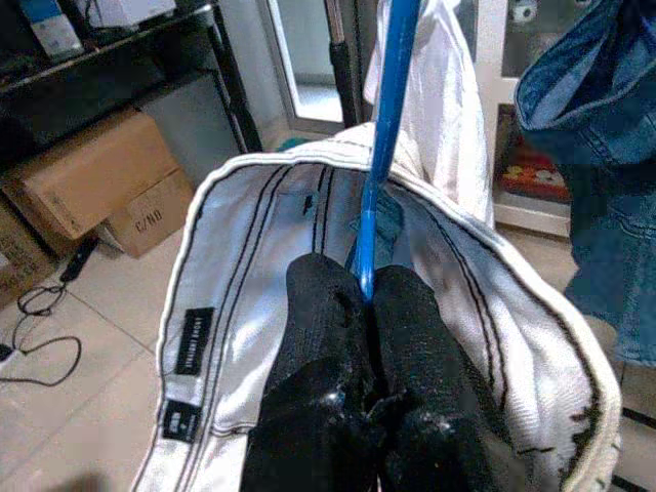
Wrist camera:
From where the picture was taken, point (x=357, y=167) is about 0.105 meters away.
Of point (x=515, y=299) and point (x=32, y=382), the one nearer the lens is point (x=515, y=299).
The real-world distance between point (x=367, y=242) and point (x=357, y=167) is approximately 0.023 meters.
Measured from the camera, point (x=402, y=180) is 0.100 meters away.
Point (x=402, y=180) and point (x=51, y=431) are 1.187 meters apart.
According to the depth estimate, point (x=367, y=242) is 0.092 meters from the camera.
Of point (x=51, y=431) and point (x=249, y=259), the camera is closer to point (x=249, y=259).
